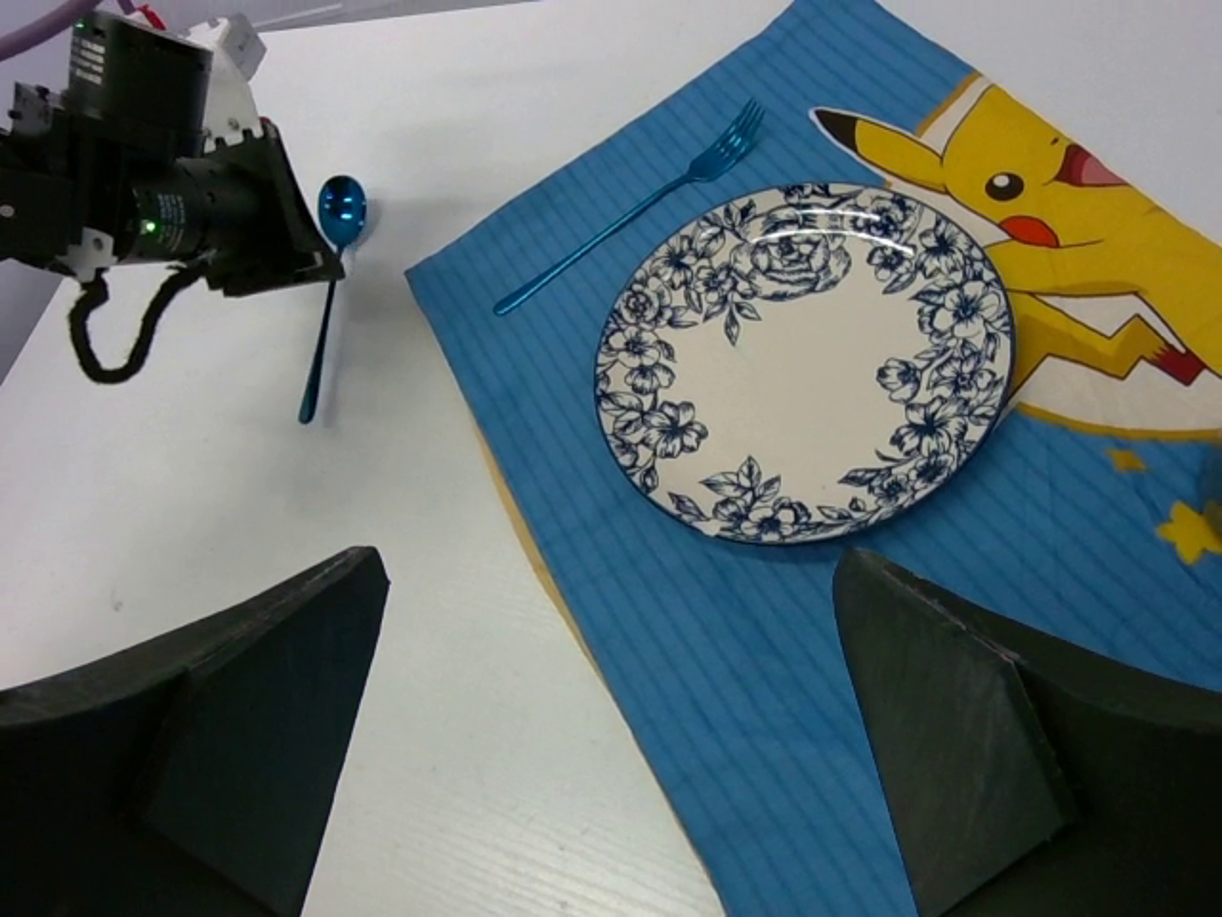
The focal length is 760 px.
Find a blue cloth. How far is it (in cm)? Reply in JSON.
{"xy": [711, 635], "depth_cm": 36.8}
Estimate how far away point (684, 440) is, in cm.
41.2
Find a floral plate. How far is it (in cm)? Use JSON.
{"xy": [808, 352], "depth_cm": 40.7}
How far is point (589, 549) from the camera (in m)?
0.408
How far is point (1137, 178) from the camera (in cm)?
38.6
